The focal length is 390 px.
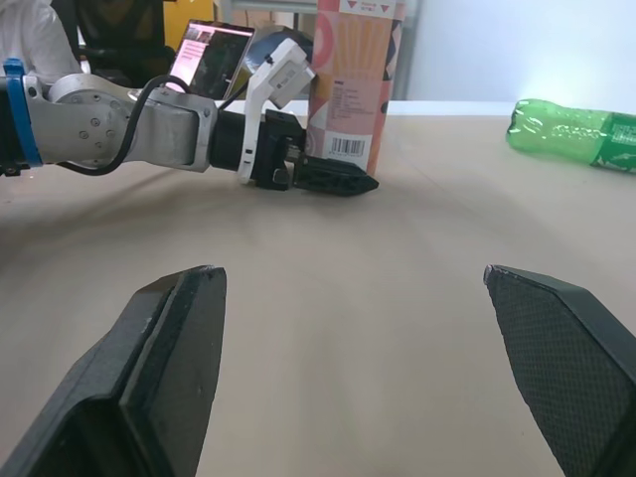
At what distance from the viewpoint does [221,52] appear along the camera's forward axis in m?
0.882

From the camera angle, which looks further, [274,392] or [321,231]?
[321,231]

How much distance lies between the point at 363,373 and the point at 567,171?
39.2cm

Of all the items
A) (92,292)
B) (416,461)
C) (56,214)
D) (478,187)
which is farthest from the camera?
(478,187)

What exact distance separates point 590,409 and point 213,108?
31.1 cm

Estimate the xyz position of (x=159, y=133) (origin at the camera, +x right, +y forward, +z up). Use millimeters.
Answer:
(-123, 298, 81)

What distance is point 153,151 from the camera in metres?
0.302

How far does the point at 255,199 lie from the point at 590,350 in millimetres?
283

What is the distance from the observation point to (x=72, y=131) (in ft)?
0.866

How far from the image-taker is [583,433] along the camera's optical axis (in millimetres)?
66

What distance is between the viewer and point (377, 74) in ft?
1.017

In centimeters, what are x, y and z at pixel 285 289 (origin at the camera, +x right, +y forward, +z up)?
(-2.0, 23.0, -2.9)

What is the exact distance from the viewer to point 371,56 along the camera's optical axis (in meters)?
0.300

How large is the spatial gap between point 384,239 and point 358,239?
0.063 ft

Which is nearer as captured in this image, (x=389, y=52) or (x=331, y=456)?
(x=331, y=456)

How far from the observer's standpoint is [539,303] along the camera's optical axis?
79 mm

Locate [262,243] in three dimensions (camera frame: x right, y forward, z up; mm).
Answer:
(-39, 269, -3)

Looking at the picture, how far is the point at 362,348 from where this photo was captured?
193 mm

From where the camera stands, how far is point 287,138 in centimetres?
33.1

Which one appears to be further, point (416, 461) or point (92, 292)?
point (92, 292)

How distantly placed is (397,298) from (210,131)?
198mm

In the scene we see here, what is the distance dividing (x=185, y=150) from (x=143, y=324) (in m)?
0.273

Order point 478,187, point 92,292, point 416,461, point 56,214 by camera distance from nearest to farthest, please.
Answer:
point 416,461, point 92,292, point 56,214, point 478,187
